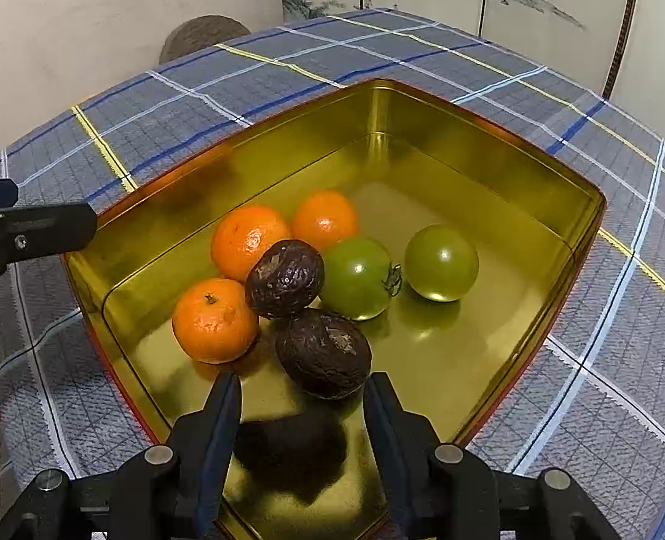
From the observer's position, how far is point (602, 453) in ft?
0.418

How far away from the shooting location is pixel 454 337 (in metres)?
0.171

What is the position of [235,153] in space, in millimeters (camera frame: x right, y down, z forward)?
(-53, -66, 199)

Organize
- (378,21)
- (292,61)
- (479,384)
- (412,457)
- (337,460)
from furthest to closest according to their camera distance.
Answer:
(378,21) → (292,61) → (479,384) → (337,460) → (412,457)

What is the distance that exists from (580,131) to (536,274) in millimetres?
241

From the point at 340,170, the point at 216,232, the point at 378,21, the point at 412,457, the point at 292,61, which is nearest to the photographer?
the point at 412,457

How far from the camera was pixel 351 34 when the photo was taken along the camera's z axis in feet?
1.537

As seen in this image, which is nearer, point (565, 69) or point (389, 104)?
point (389, 104)

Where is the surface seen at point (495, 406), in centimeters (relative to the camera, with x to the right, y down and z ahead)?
(4.9, 4.0, 10.0)

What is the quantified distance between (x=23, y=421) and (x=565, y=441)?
26.5cm

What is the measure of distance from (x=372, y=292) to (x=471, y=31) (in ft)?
3.809

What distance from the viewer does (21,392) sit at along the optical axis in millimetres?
144

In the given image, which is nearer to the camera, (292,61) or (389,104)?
(389,104)

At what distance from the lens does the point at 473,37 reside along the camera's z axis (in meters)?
0.498

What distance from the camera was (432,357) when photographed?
0.164 m

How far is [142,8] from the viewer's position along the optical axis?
1.105m

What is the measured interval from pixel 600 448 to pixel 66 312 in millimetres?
290

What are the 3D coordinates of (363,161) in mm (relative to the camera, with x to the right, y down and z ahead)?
(22, -75, 253)

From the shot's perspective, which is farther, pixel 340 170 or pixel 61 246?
pixel 340 170

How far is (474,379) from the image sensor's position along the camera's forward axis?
0.157 m

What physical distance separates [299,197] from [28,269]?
0.636 feet

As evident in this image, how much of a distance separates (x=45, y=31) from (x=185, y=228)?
1475mm

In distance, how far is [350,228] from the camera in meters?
0.181
